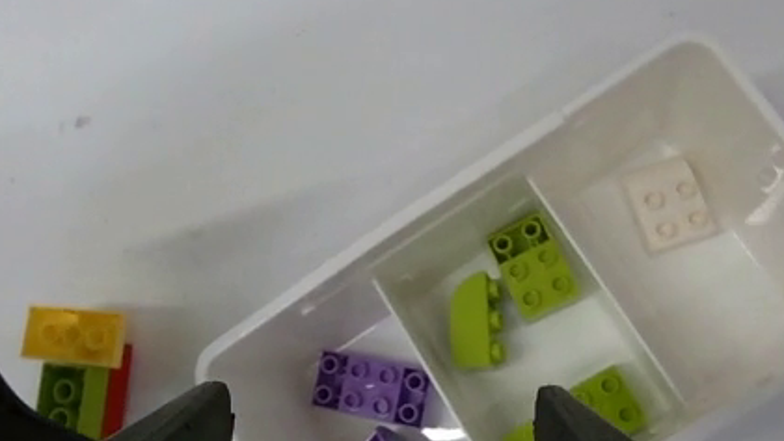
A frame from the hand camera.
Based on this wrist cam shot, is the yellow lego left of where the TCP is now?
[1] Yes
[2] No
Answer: 1
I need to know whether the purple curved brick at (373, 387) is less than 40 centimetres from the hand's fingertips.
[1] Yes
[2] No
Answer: 1
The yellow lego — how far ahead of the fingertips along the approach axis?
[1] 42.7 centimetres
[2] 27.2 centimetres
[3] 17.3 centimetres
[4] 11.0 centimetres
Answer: 3
